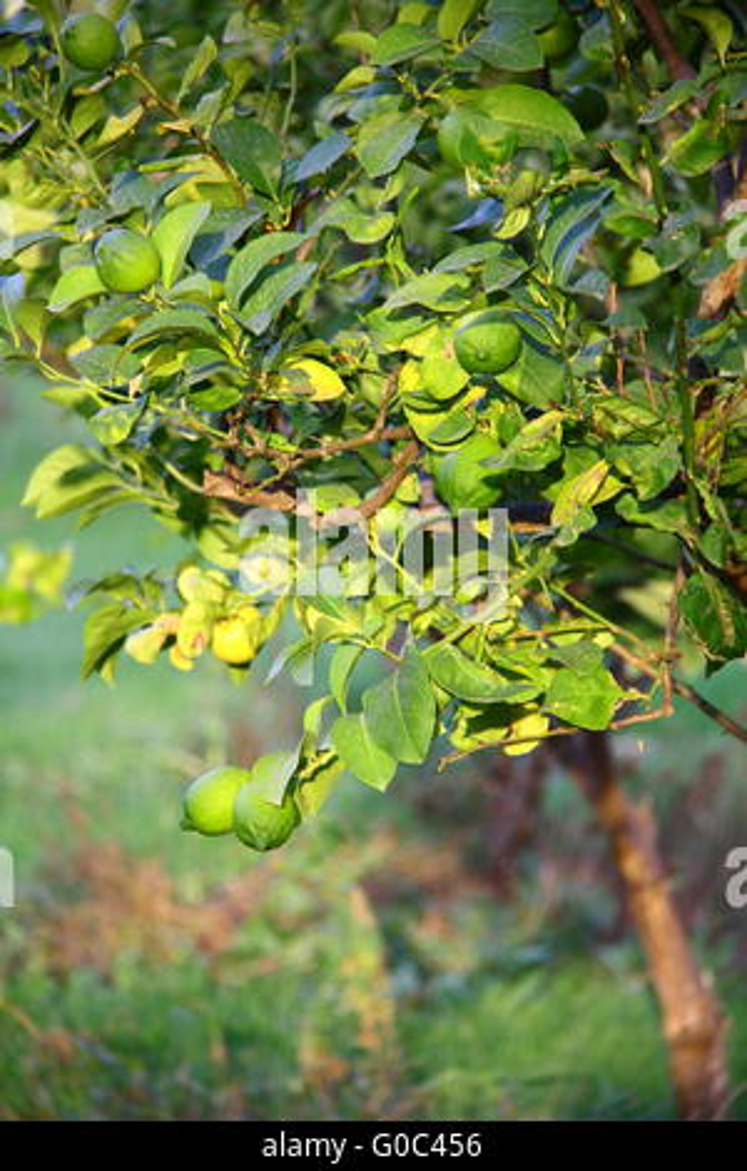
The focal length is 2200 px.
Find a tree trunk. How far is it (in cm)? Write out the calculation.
Pixel: (658, 933)
Endpoints: (588, 733), (723, 1117)
Size in pixels = sqrt((723 - 588)^2 + (1117 - 733)^2) = 407 px
Actual size: about 57.3 cm
Distance from the camera = focal length * actual size / size in pixels = 2200 * 57.3 / 407 = 309.7 cm
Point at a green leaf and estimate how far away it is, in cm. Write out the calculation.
Pixel: (529, 113)
Endpoints: (474, 93), (581, 135)
Size in pixels = sqrt((581 - 474)^2 + (135 - 93)^2) = 115 px
Actual size: about 9.1 cm
Distance from the camera = focal length * actual size / size in pixels = 2200 * 9.1 / 115 = 174.1 cm
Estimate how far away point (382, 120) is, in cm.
175.1
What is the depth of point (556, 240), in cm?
167.5
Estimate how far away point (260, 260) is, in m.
1.67
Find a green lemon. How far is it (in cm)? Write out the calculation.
Pixel: (466, 474)
Endpoints: (454, 512), (484, 434)
Size in pixels = sqrt((484 - 454)^2 + (512 - 434)^2) = 84 px
Actual size: about 6.5 cm
Distance from the camera = focal length * actual size / size in pixels = 2200 * 6.5 / 84 = 170.2 cm
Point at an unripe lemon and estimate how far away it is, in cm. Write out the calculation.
Pixel: (212, 801)
Endpoints: (195, 830), (232, 768)
Size in pixels = sqrt((232 - 195)^2 + (830 - 768)^2) = 72 px
Actual size: about 6.0 cm
Distance from the camera = focal length * actual size / size in pixels = 2200 * 6.0 / 72 = 183.3 cm
